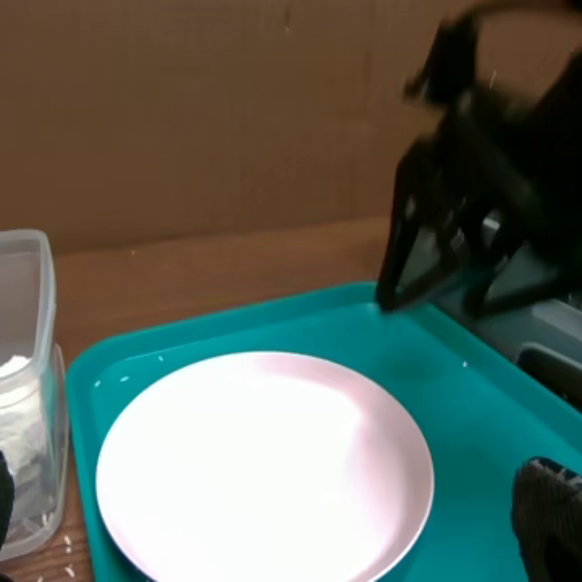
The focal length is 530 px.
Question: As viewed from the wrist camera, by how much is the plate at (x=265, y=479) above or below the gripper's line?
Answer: Estimate: 6 inches down.

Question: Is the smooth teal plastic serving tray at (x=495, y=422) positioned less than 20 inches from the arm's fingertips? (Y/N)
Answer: Y

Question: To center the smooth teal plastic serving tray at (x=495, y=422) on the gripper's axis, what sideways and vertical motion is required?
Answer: Move the gripper 6 inches right and 6 inches down.

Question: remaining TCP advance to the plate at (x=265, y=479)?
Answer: It's 6 inches.

